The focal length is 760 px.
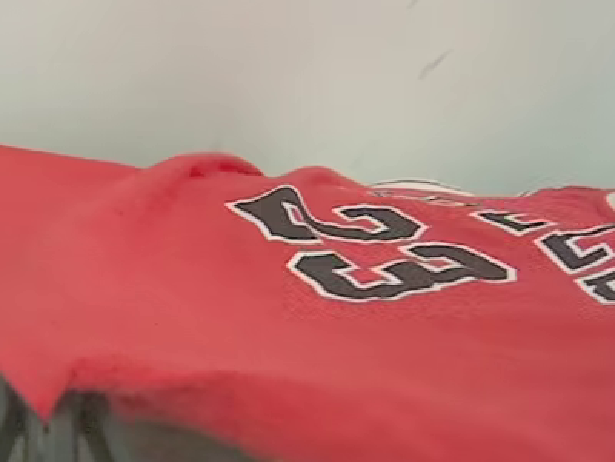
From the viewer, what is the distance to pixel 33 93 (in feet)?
1.313

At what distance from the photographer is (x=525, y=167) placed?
59.9 centimetres

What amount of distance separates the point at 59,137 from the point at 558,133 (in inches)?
13.34

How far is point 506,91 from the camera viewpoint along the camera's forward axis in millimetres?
546

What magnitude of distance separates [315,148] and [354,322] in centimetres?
30.0

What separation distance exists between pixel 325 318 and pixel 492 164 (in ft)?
1.270

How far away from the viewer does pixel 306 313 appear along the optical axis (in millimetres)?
221

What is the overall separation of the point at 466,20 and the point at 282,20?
0.114m

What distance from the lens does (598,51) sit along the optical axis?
21.92 inches

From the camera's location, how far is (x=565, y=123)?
1.923 feet

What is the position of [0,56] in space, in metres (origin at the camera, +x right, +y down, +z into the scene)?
(-0.156, -0.095, 0.379)

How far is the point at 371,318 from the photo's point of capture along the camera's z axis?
228mm

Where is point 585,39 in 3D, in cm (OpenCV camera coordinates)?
(15.8, -11.3, 54.5)

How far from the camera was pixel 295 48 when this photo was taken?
0.459 meters

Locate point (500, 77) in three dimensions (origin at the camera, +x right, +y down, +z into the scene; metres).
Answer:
(0.110, -0.092, 0.537)

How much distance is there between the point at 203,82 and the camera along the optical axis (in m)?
0.444
